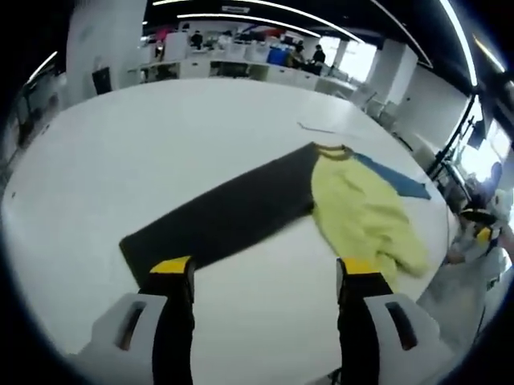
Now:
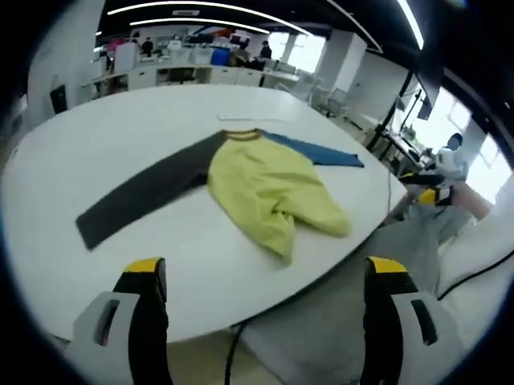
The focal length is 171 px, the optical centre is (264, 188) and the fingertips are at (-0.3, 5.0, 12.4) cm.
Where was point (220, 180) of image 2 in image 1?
[325, 210]
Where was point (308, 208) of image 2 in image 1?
[404, 249]
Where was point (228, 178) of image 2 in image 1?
[333, 208]
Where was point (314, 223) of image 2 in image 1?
[407, 265]
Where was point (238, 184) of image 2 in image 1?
[344, 217]
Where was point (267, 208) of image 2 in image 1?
[373, 249]
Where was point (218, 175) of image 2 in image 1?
[323, 203]
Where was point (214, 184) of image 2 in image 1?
[320, 214]
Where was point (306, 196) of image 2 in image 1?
[400, 235]
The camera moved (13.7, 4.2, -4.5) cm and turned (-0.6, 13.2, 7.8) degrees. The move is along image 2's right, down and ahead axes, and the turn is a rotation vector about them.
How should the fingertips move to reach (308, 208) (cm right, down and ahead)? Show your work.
Same point in image 1: (404, 249)
Lens distortion: too large to triangulate
Depth ~ 33.4 cm
Right of the camera ~ 9.0 cm
Down from the camera ~ 4.0 cm
From the fingertips = (right, down, depth) - fingertips = (9.0, 4.0, 33.4) - (-0.3, 5.0, 12.4) = (9.3, -1.0, 21.0) cm
Between the fingers? no
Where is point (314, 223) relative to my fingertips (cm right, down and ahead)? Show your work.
Same point in image 1: (407, 265)
Lens distortion: too large to triangulate
Depth ~ 31.9 cm
Right of the camera ~ 9.9 cm
Down from the camera ~ 6.9 cm
From the fingertips = (right, down, depth) - fingertips = (9.9, 6.9, 31.9) - (-0.3, 5.0, 12.4) = (10.2, 1.9, 19.5) cm
Between the fingers? no
